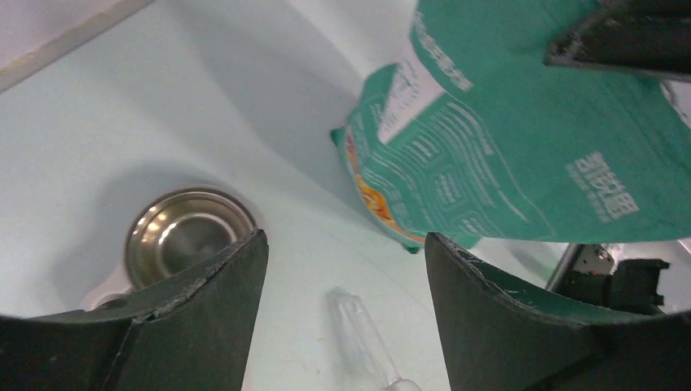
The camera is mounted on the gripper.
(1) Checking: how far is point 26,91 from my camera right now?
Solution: approximately 39.6 cm
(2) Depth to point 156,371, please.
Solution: approximately 6.6 cm
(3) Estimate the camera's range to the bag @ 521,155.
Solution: approximately 20.9 cm
